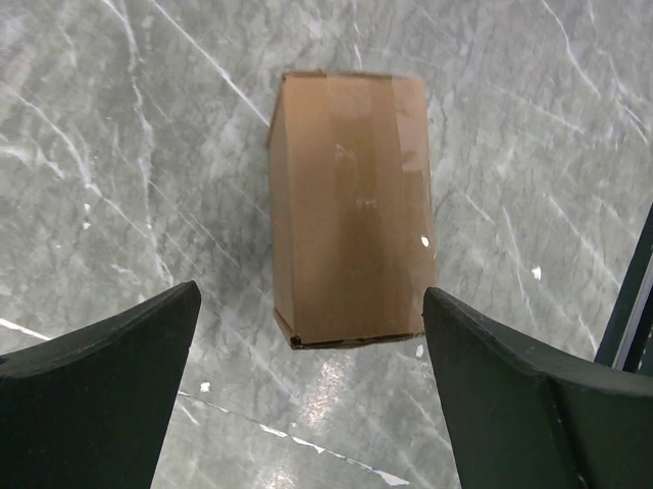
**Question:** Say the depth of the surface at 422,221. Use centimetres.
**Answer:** 16.7 cm.

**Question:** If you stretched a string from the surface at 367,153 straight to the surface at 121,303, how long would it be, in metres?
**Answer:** 0.175 m.

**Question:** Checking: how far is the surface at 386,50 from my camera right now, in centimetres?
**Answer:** 27.6 cm.

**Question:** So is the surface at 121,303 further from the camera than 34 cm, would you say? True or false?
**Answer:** False.

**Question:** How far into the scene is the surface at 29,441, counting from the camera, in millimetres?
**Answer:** 67 mm.

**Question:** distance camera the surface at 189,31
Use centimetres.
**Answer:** 25.2 cm.

